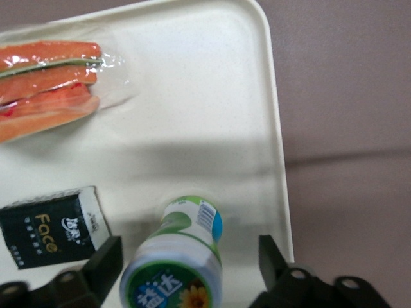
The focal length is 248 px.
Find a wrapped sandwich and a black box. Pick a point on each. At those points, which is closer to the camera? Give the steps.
Wrapped sandwich: at (45, 77), depth ≈ 14.6 cm
Black box: at (52, 234), depth ≈ 18.5 cm
Compare the depths: 14.6 < 18.5
Closer to the camera: wrapped sandwich
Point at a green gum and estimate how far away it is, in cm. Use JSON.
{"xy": [183, 262], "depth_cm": 12.0}
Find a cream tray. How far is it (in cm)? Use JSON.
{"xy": [211, 96], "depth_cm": 18.4}
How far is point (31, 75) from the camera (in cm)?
13.9
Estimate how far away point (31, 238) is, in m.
0.187
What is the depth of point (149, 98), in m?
0.188
